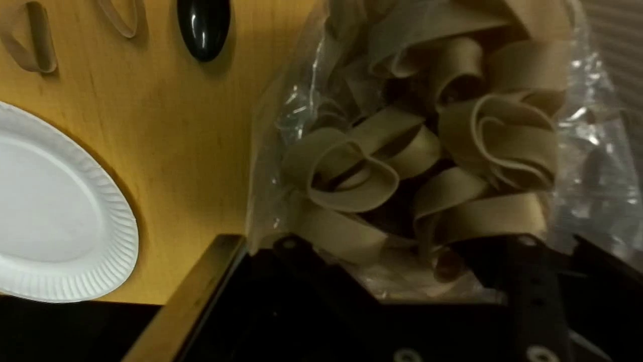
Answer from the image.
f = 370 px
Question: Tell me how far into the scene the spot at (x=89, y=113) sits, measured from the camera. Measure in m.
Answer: 0.292 metres

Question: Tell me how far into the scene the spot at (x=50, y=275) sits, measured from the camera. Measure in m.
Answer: 0.378 metres

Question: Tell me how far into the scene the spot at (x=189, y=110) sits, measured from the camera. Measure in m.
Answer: 0.285 metres

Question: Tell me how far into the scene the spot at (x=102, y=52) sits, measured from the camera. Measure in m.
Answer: 0.266 metres

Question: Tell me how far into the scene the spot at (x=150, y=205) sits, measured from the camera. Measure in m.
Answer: 0.334 metres

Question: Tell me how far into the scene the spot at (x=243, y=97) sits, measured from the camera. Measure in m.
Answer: 0.277 metres

